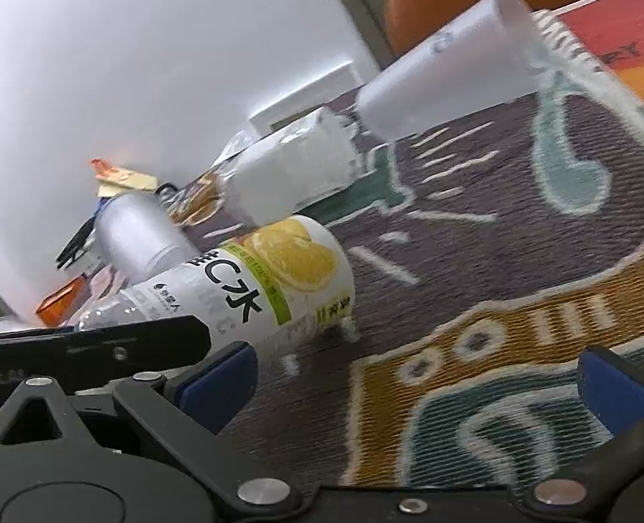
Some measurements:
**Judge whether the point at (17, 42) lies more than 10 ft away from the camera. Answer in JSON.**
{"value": false}

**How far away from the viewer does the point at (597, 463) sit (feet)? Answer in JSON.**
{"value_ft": 0.2}

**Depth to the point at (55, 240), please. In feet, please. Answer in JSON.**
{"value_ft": 7.7}

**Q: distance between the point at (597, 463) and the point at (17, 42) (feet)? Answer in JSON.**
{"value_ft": 7.8}

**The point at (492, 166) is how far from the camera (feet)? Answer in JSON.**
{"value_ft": 0.9}

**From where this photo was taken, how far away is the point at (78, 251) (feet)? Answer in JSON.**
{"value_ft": 6.7}

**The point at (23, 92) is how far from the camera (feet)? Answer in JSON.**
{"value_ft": 6.2}

